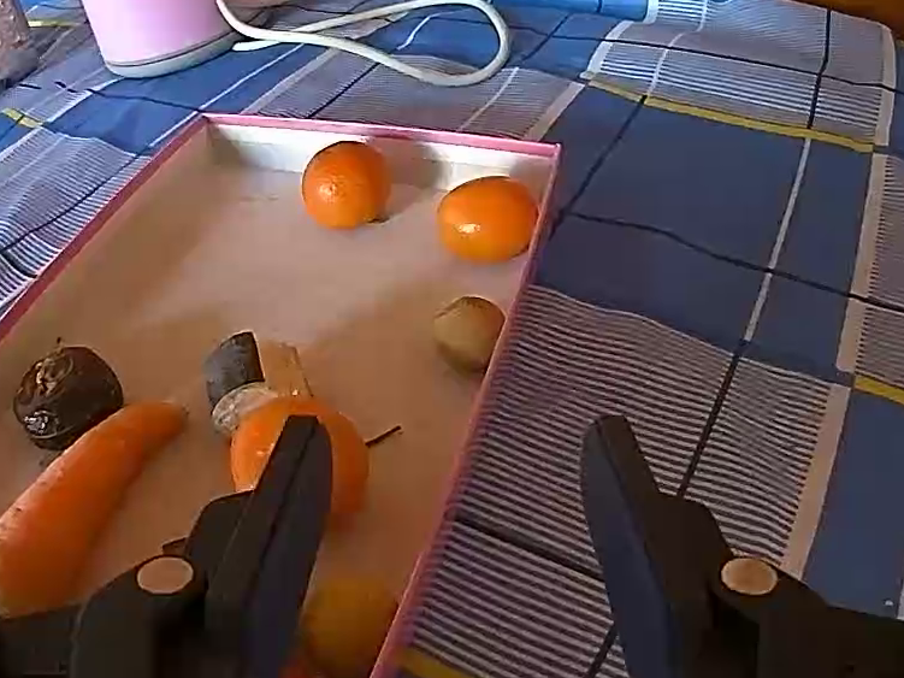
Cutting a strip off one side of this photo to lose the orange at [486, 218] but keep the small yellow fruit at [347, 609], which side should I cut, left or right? right
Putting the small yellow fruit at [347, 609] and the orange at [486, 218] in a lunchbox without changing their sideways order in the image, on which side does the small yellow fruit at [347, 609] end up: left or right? left
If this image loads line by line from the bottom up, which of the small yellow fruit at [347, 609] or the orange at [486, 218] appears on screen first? the small yellow fruit
